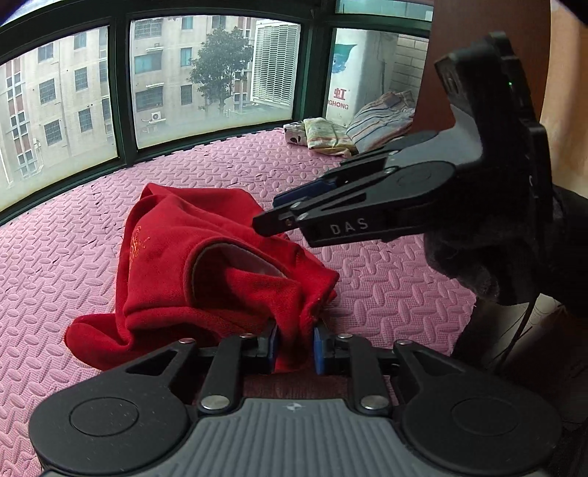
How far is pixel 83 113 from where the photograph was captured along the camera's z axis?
17.76 inches

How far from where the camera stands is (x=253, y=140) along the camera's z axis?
726 millimetres

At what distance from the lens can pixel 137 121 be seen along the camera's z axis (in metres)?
0.572

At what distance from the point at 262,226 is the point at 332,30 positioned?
0.940 metres

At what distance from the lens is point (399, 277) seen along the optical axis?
0.334m

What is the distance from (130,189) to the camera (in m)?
0.477

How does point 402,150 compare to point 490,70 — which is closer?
point 490,70

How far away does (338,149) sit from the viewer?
653 mm

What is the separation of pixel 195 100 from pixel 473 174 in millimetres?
784

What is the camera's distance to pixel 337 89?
3.379ft

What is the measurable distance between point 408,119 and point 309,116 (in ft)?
1.417

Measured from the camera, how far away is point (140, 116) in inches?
22.44

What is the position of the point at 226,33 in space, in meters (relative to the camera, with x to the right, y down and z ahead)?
(-0.197, -0.649, 0.566)

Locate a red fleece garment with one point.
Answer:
[206, 264]

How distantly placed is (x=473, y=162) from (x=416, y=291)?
0.245 meters

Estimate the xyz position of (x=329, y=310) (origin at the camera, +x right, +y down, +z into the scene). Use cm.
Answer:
(3.6, 5.6, 28.8)

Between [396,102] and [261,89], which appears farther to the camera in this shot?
[261,89]

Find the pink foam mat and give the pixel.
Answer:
(55, 257)

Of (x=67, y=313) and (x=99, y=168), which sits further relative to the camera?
(x=99, y=168)
